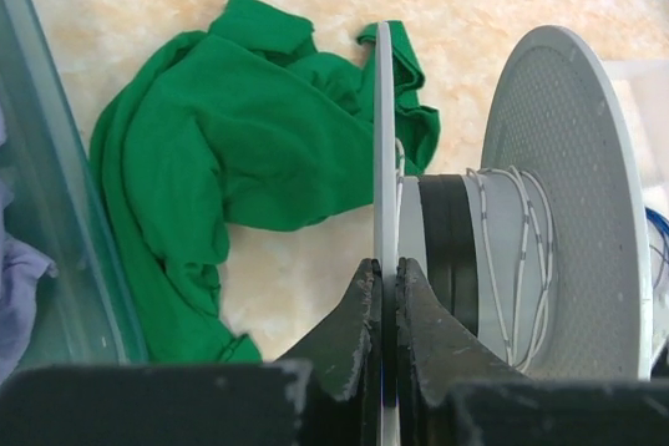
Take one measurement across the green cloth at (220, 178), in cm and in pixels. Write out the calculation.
True size ≈ 14.9 cm
Edge pixels: (112, 101), (293, 230)
Size in pixels = √((293 − 112)² + (230 − 101)²) = 222 px
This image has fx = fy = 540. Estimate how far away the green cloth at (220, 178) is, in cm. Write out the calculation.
Distance from the camera = focal length × true size / size in pixels = 540 × 14.9 / 222 = 36.2 cm
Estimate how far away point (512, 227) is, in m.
0.191
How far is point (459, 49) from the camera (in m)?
0.563
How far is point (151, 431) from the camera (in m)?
0.031
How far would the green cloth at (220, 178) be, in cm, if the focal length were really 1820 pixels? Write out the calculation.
Distance from the camera = focal length × true size / size in pixels = 1820 × 14.9 / 222 = 122.2 cm
